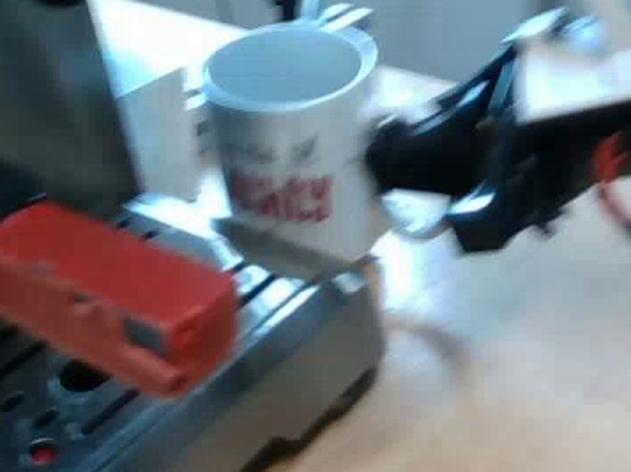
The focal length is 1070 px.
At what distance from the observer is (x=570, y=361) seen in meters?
0.474

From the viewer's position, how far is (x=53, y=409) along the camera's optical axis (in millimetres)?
364

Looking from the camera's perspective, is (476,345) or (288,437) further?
(476,345)

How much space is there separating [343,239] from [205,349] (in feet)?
1.122

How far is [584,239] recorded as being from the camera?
563 mm

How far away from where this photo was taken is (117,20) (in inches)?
33.34

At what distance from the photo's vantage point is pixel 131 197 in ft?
1.626

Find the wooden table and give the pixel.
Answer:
(501, 464)

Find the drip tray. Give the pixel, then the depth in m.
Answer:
(149,428), 0.355 m

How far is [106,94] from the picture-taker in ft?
1.538

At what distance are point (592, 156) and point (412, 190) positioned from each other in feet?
0.303

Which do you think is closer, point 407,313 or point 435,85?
point 407,313

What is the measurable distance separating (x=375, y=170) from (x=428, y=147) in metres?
0.035

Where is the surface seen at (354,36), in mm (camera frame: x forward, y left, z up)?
(533, -19, 96)

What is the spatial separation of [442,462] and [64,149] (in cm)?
20.2

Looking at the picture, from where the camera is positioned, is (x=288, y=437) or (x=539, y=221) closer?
(x=288, y=437)

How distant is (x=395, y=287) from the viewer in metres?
0.525

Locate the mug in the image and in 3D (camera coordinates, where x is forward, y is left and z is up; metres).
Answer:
(288, 129), at (0.476, 0.012, 0.046)

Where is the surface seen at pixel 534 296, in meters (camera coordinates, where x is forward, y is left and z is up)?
(0.517, -0.105, -0.029)

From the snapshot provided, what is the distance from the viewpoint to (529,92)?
0.431 m
